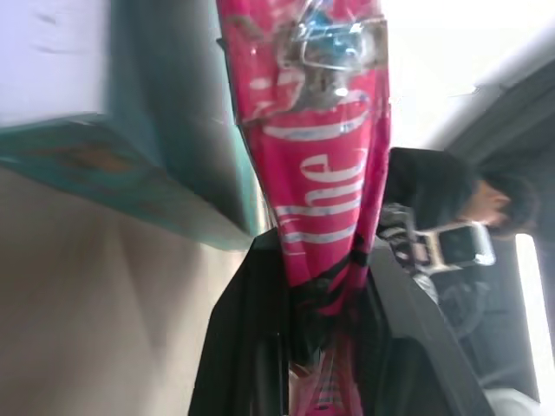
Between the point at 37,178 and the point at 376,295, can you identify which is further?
the point at 37,178

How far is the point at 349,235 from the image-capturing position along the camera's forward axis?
60mm

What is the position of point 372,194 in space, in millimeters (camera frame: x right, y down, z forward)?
(17, -3, 62)

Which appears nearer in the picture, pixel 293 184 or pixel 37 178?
pixel 293 184

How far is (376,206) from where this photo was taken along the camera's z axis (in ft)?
0.208

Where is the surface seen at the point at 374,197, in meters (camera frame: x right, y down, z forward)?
(0.018, -0.002, 0.062)

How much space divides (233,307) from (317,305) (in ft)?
0.053

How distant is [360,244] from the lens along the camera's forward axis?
0.064 meters

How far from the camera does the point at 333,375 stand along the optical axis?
0.074 metres

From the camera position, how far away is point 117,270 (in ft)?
0.395

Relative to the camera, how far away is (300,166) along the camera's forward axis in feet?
0.182

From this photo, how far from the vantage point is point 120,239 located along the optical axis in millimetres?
124

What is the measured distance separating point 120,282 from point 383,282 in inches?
3.79

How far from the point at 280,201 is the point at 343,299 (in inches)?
0.94

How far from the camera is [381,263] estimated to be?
68 mm

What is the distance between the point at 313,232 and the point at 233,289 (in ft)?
0.062

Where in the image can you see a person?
[451, 190]
